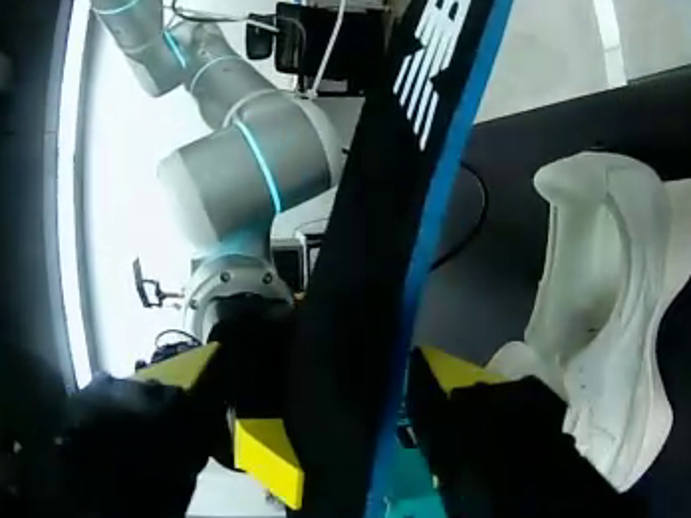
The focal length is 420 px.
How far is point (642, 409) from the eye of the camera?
22.6 centimetres

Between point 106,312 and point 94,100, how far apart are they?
1746 mm

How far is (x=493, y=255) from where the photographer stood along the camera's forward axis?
0.499 meters

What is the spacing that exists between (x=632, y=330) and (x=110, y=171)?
339.3 centimetres

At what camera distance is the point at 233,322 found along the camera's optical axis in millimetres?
252

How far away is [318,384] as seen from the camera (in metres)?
0.138

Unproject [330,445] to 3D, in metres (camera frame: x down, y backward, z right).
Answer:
(0.058, -0.121, -0.004)

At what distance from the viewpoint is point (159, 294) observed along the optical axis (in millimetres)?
2357

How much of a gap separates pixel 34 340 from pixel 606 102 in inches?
146.79

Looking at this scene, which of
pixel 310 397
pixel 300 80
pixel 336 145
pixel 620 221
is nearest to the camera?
pixel 310 397

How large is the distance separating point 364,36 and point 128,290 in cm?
259.3

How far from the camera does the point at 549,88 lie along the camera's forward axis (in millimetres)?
1350

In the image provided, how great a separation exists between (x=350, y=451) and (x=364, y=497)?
0.048 ft

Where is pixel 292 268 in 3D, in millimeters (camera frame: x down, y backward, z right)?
(70, -2864, -358)

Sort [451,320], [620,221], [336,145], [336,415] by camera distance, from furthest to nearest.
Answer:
[451,320], [336,145], [620,221], [336,415]

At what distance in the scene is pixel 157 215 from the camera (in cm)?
299.0

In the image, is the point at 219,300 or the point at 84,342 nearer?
the point at 219,300

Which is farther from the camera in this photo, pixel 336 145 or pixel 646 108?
pixel 336 145

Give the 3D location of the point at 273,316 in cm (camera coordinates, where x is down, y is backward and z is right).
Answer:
(3.8, -26.6, -4.6)

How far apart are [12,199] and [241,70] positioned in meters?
3.150

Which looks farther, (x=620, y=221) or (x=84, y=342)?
(x=84, y=342)

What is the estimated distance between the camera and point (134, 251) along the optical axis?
9.855 ft

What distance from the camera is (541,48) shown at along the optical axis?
1347 millimetres
